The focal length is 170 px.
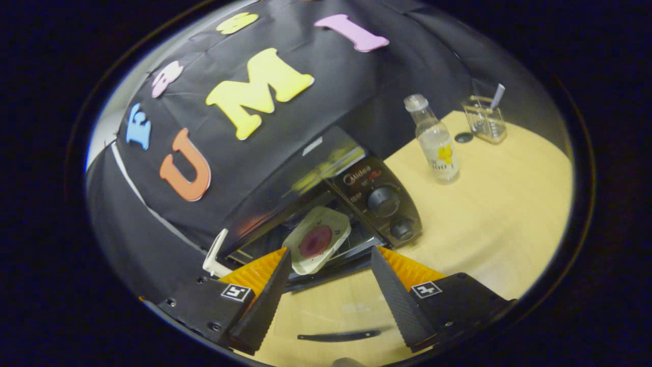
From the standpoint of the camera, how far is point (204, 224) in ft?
1.99

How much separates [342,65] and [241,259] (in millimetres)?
636

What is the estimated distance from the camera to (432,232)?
229mm

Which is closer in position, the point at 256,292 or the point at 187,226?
the point at 256,292

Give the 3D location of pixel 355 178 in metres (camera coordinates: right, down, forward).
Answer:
(0.026, -0.012, 0.157)

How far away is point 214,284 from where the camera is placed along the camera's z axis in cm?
6.2

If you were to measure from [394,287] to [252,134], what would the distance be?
21.88 inches

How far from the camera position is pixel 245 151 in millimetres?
490

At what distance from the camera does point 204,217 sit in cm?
59.2

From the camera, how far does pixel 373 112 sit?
46.2 centimetres

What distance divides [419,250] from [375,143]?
16.03 inches

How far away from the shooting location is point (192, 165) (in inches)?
19.10

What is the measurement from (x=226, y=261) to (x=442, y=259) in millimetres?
356

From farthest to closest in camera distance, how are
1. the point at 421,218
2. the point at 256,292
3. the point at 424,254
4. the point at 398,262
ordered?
the point at 421,218 → the point at 424,254 → the point at 398,262 → the point at 256,292

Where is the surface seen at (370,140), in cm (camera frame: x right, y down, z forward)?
(13.9, -17.9, 51.2)

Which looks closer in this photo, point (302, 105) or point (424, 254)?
point (424, 254)

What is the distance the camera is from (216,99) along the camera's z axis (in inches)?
16.02

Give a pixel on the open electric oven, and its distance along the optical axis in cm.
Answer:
(377,196), 16.4 cm
